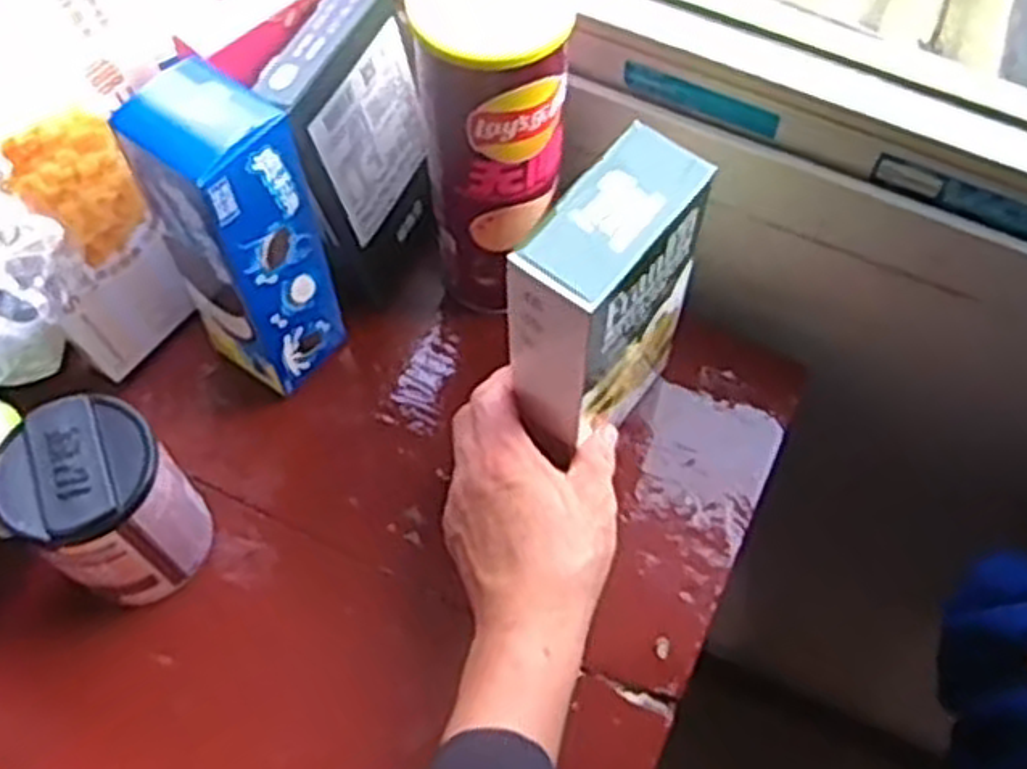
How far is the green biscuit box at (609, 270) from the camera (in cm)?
47.5
